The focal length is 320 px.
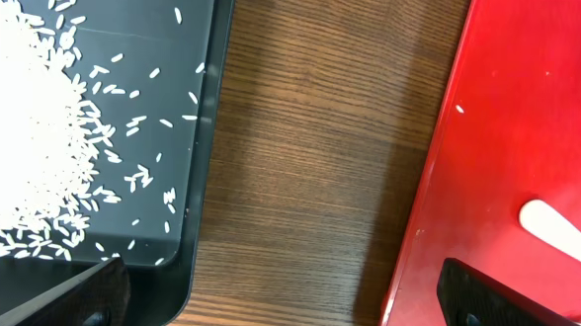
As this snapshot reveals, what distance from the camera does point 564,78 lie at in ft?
0.668

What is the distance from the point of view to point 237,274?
19.6 cm

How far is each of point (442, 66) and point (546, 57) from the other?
7.0cm

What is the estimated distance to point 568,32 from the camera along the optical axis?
196 mm

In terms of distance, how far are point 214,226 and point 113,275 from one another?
99 mm

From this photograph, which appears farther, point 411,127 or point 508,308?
point 411,127

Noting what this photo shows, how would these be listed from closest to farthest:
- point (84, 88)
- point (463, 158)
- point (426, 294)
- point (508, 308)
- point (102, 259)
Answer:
point (508, 308)
point (84, 88)
point (102, 259)
point (463, 158)
point (426, 294)

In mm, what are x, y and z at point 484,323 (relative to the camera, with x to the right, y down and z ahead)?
(46, 38, 76)

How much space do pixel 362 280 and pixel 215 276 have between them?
0.096 m

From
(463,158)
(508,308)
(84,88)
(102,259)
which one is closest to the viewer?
(508,308)

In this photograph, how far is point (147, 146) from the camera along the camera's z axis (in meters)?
0.165

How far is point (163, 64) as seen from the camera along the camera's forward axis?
156mm

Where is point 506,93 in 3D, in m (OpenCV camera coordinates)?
(0.134, -0.043, 0.199)

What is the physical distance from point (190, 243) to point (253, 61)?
0.101 m

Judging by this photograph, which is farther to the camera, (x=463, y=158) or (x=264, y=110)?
(x=463, y=158)

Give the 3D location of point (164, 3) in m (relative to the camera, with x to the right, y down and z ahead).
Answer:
(-0.060, -0.076, 0.150)

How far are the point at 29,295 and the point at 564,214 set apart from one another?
13.33 inches

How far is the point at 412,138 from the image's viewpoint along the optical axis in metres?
0.197

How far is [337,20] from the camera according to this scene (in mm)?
170

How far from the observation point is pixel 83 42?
147 mm

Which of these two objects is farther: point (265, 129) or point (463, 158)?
point (463, 158)

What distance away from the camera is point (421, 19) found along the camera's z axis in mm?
179

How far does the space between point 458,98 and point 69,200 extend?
226 millimetres
